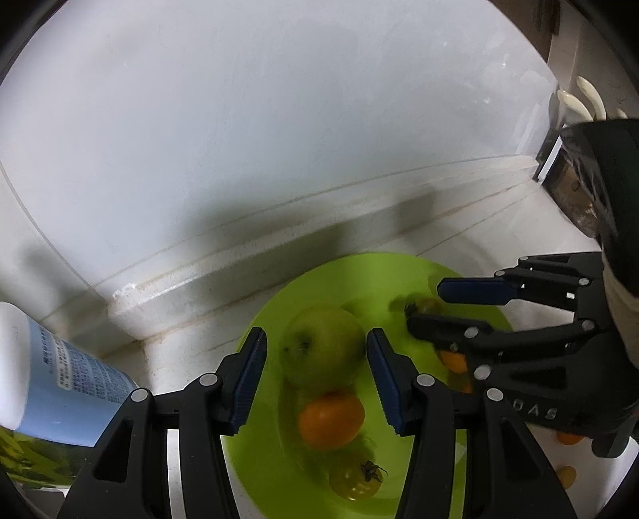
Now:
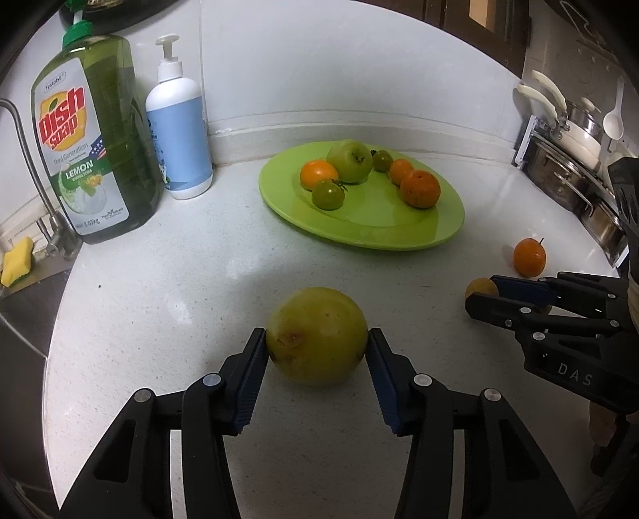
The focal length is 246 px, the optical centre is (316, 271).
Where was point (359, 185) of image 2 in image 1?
hidden
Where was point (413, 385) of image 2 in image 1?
on the gripper
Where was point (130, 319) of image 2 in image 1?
out of view
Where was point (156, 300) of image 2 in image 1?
out of view
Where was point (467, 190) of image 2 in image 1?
hidden
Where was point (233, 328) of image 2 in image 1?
out of view
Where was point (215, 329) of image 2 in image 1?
out of view
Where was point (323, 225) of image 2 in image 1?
out of view
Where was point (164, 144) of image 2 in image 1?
[59, 437]
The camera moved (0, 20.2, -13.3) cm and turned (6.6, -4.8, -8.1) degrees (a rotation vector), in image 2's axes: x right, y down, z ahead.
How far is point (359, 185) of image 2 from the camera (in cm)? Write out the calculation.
Same point in image 1: hidden, so can't triangulate
Estimated depth: about 26.3 cm
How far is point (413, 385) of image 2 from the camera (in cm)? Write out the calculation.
Same point in image 1: it moves with the camera, so can't triangulate
Estimated depth: about 7.1 cm
